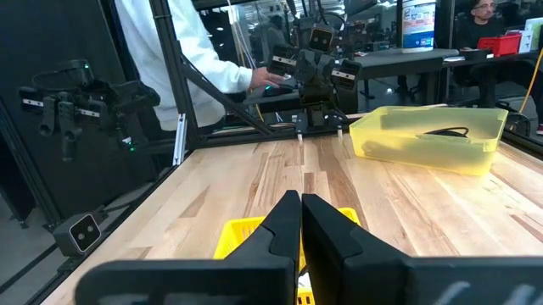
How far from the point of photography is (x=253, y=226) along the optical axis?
0.335 metres

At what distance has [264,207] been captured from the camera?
47.0cm

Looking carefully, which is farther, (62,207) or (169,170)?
(62,207)

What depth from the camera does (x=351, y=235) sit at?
6.8cm

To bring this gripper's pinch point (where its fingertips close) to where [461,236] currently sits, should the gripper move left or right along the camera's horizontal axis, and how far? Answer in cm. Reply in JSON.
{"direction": "right", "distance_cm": 22.0}

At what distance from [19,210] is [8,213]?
494 millimetres

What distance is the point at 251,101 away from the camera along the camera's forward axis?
3.620 ft

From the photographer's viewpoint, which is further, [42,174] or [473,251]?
[42,174]

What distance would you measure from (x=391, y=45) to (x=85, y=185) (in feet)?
8.484

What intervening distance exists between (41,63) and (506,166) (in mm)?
2778

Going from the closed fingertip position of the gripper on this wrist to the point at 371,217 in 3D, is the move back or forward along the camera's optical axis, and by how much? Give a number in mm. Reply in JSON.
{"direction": "forward", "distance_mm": 292}

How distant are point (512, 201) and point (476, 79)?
292.3 cm

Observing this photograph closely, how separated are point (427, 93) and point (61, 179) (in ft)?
12.029

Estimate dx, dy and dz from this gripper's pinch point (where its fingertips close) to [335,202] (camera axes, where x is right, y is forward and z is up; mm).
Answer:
(87, 341, -61)

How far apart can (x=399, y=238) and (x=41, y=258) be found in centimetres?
265.9

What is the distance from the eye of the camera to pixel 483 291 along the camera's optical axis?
36 mm

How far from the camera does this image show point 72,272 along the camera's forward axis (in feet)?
1.248

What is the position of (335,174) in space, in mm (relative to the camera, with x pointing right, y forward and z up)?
(118, 544, -40)

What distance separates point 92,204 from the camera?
244.6cm

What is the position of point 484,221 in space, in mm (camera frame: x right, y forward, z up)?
(275, 358, -88)

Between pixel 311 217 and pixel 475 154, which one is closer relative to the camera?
pixel 311 217

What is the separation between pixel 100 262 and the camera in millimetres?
390

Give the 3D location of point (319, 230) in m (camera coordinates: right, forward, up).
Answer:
(0.012, 0.075, -0.021)

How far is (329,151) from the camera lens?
0.664 meters

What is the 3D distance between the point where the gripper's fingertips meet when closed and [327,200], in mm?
366

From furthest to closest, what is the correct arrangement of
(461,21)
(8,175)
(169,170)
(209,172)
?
(8,175), (461,21), (169,170), (209,172)

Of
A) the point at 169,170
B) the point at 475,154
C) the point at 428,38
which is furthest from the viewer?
the point at 428,38
